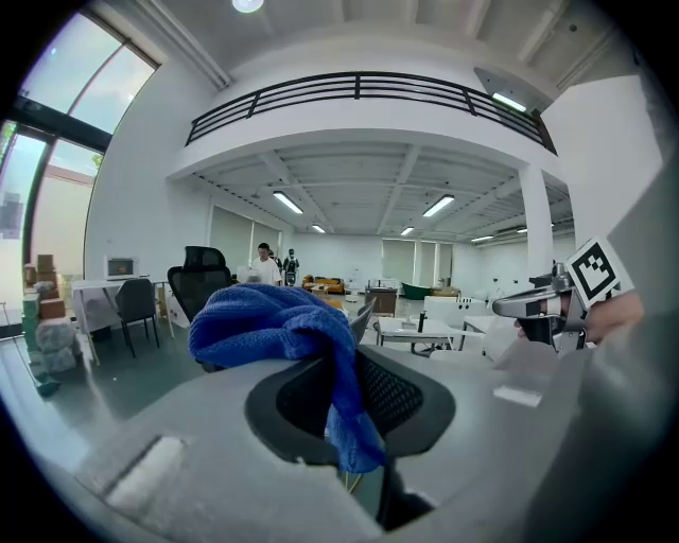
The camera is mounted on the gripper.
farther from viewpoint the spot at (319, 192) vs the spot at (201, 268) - The spot at (319, 192)
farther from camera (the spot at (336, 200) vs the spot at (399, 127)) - The spot at (336, 200)
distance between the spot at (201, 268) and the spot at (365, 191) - 3.15 m
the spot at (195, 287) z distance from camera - 0.82 m
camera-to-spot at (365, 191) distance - 3.15 m
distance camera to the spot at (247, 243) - 4.40 m
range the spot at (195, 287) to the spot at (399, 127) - 2.13 m
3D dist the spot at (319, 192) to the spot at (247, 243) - 2.72 m
